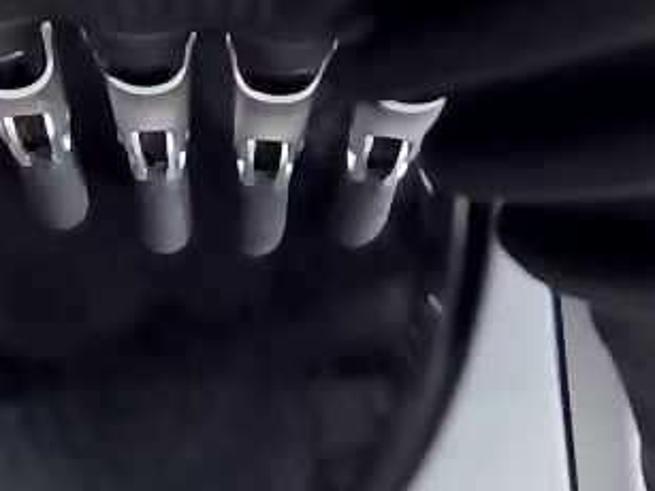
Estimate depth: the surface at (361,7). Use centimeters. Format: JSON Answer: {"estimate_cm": 6.9}
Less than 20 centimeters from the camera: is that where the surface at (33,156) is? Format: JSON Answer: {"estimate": true}
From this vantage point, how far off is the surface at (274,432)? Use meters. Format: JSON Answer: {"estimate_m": 0.194}
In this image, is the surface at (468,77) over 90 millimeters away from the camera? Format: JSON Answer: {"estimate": false}
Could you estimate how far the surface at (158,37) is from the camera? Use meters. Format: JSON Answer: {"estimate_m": 0.098}
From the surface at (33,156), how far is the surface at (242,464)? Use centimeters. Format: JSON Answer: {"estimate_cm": 11.9}
